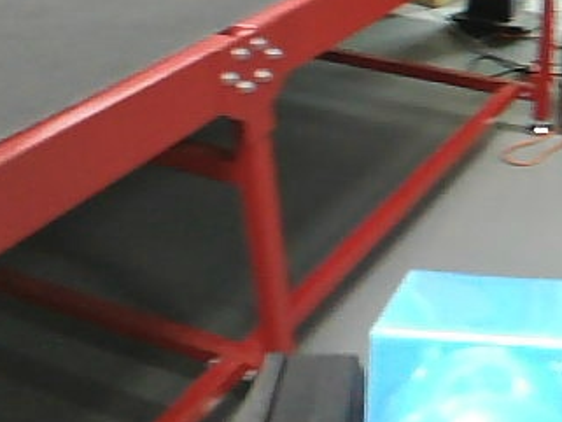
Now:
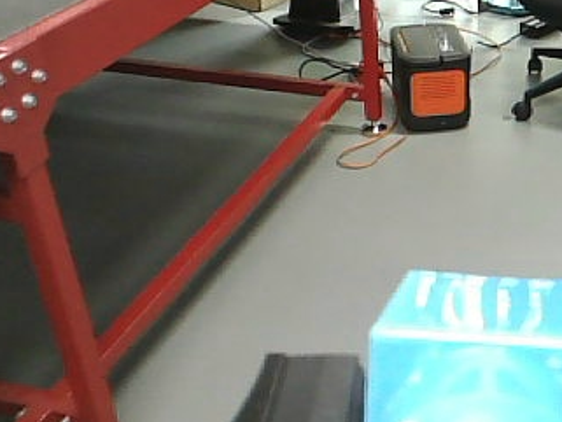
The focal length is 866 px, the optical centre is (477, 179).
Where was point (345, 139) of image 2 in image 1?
[511, 136]
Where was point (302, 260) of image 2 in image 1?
[466, 247]
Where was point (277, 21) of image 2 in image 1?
[455, 18]
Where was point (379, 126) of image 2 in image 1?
[545, 127]
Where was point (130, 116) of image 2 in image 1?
[315, 97]
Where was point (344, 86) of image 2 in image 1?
[515, 85]
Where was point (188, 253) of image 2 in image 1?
[366, 228]
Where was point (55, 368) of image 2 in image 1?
[242, 321]
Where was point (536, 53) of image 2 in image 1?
out of view
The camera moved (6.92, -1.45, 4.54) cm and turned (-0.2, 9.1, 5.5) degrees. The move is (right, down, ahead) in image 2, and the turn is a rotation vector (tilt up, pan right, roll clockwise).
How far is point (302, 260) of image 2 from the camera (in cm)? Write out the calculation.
Same point in image 1: (466, 247)
Lens distortion: small
Corrected for the turn = (466, 247) rotated by (0.2, -9.1, -5.5) degrees = (334, 252)
Disparity in x = 334 - 302 = 32 px
Pixels from centre = 334 - 477 = -143 px
Depth = (focal length * move right - pixels from centre * move ahead) / disparity = (866 * 6.92 - (-143) * 4.54) / 32 = (5992.72 - (-649.22)) / 32 = 6641.94 / 32 = 207.6 cm
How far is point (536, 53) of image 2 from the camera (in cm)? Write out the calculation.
Same point in image 1: out of view, so can't triangulate
Estimated depth: about 291.6 cm
